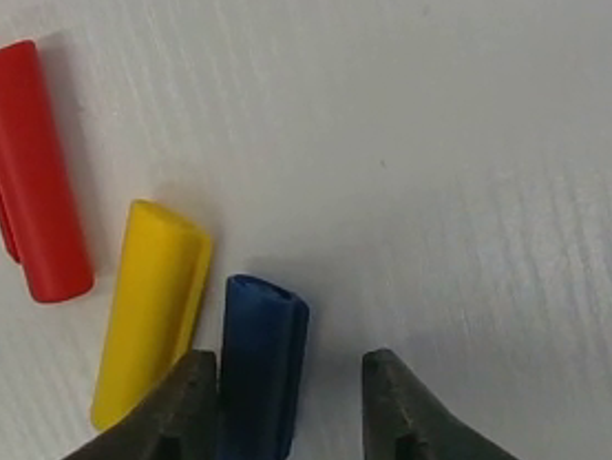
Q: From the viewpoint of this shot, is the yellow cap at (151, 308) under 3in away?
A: No
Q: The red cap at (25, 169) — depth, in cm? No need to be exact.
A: 14cm
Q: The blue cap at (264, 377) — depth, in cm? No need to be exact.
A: 15cm
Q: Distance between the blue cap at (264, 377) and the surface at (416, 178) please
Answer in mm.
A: 42mm
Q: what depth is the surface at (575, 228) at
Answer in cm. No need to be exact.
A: 15cm
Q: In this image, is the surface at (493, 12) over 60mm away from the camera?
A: Yes
